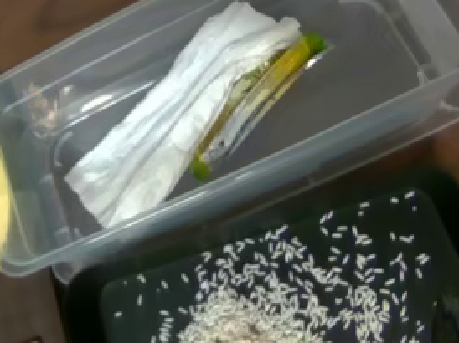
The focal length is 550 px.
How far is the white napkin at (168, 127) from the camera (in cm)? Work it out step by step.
Real span: about 19.5 cm
Edges: (93, 211), (269, 17)
Span in the image = sqrt((269 - 93)^2 + (211 - 17)^2) = 262 px
Distance from the camera = focal length * real span / span in the image = 550 * 19.5 / 262 = 40.9 cm
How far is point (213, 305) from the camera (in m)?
0.383
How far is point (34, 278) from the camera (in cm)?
42.8
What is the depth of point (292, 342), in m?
0.361
